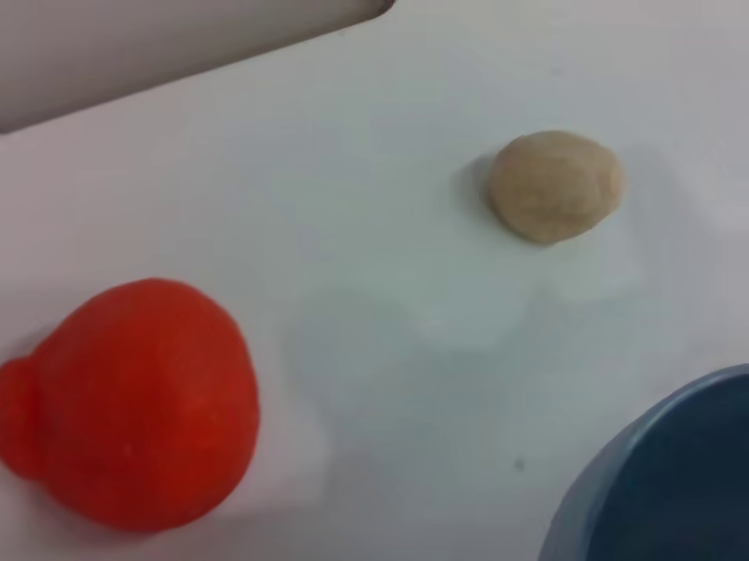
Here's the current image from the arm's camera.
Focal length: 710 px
(1) check: width of the small beige ball at (x=556, y=185) < 4 cm? Return a boolean.
Solution: false
